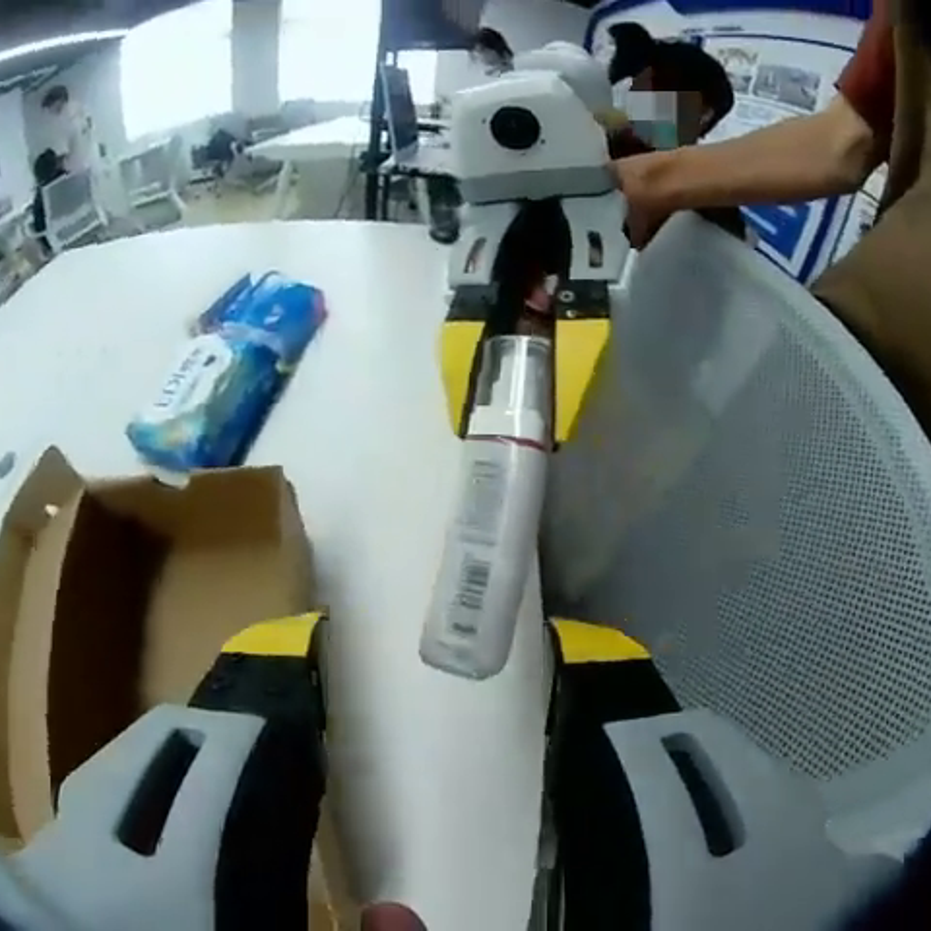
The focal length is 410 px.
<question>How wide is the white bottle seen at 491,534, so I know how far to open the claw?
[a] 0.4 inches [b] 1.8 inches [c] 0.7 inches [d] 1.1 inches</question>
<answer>d</answer>
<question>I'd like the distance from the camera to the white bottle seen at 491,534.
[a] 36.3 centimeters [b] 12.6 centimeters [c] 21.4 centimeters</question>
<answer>b</answer>
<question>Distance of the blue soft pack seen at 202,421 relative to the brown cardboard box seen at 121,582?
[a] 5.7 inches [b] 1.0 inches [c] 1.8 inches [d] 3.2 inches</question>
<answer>a</answer>
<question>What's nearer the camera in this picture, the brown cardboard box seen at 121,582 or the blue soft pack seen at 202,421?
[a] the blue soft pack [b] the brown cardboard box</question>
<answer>b</answer>
